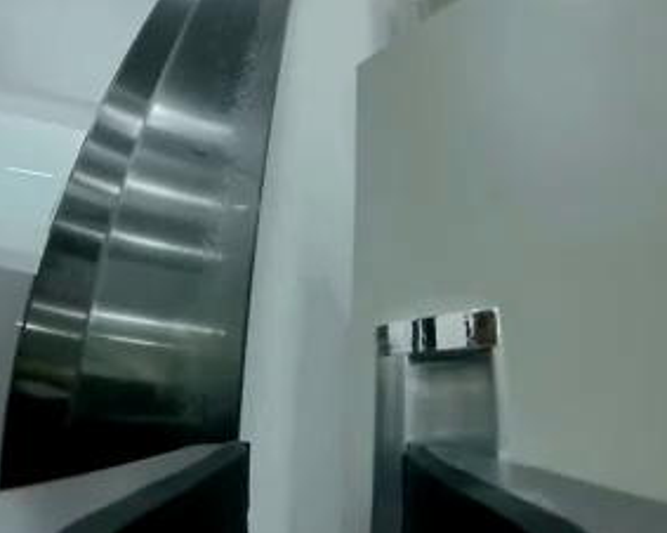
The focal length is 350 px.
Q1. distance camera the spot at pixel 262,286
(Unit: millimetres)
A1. About 188 millimetres

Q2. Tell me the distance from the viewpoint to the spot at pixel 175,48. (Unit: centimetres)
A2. About 20.7 centimetres

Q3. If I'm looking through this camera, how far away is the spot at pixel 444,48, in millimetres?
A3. About 131 millimetres

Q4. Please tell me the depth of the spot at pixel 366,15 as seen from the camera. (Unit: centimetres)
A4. About 33.9 centimetres

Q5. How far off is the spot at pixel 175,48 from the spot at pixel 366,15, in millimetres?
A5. About 230 millimetres

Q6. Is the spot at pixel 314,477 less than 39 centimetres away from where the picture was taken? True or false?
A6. True

